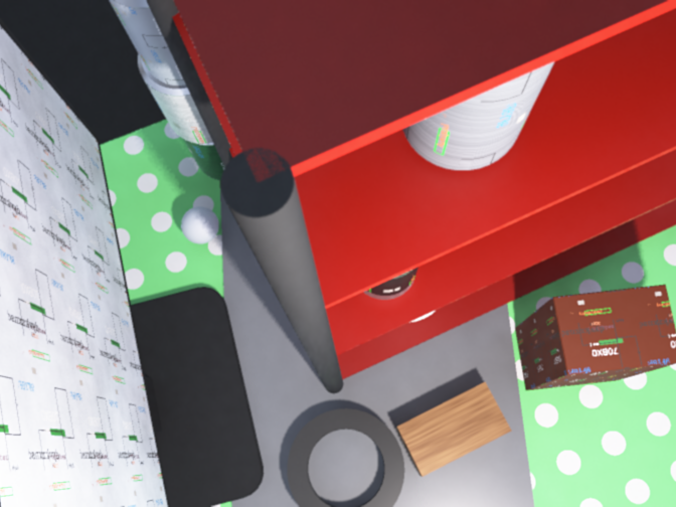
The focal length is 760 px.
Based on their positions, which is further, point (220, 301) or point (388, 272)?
point (220, 301)

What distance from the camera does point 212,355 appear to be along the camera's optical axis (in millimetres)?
786

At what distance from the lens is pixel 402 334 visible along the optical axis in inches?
31.05

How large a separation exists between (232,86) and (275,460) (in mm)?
613

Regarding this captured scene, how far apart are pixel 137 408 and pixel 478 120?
440mm

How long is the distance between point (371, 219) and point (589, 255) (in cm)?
46.8

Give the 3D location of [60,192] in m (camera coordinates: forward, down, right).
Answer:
(0.603, -0.048, -0.220)

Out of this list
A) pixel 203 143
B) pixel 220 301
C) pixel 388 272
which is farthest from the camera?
pixel 220 301

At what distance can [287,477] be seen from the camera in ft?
2.503

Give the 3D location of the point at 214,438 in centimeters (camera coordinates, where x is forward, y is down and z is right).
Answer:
(76.5, 18.5, -12.4)

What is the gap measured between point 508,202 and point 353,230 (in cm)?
8.4

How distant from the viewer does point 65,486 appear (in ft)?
1.509

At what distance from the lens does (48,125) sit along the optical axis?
2.025 feet

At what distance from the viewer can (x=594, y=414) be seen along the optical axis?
77.2 cm

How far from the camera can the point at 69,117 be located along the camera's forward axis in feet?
2.258

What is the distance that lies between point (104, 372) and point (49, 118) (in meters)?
0.214

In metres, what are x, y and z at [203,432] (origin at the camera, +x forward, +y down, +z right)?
(0.767, 0.180, -0.135)

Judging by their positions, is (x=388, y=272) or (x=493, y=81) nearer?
(x=493, y=81)

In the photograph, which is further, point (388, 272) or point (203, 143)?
point (203, 143)

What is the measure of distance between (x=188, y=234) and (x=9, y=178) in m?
0.306

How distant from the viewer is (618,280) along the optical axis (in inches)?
31.74

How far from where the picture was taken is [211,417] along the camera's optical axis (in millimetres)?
770

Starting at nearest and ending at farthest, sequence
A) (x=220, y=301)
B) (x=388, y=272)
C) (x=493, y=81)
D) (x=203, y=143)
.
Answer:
(x=493, y=81), (x=388, y=272), (x=203, y=143), (x=220, y=301)
